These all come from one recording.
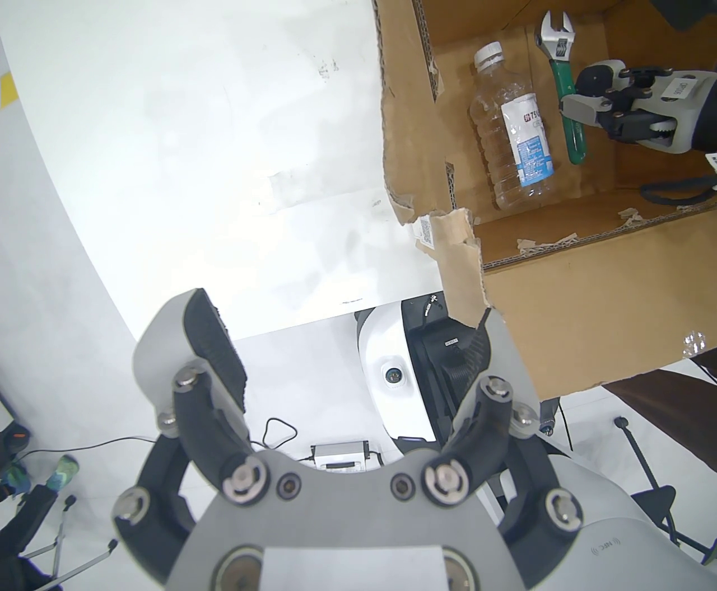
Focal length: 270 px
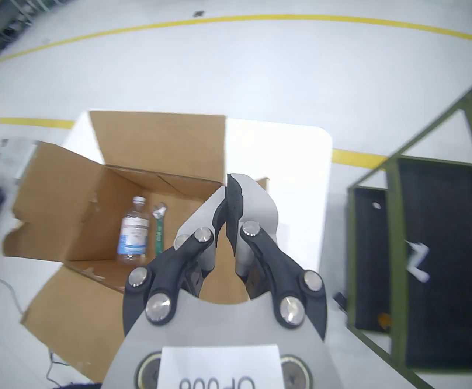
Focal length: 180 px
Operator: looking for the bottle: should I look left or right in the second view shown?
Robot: Left
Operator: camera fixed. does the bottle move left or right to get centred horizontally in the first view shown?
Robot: Left
